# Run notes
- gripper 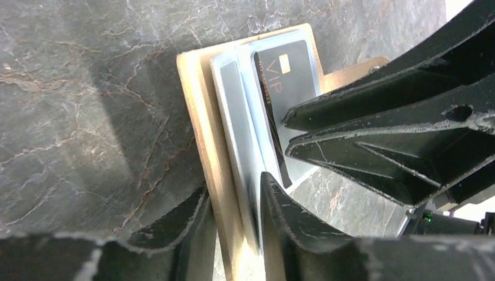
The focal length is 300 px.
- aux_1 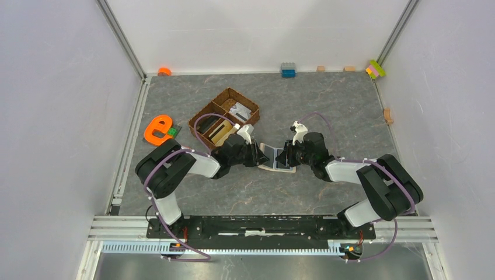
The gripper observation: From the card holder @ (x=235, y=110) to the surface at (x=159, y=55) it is 4.7 centimetres.
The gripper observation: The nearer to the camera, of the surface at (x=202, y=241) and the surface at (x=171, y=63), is the surface at (x=202, y=241).
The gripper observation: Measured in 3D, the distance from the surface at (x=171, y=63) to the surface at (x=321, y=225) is 10.2 centimetres.
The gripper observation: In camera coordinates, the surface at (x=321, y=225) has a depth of 8.3 centimetres.
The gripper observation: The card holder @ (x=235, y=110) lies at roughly 12.4 centimetres from the camera.
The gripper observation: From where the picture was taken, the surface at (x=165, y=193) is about 14.2 centimetres away.
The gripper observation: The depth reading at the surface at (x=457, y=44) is 13.9 centimetres.
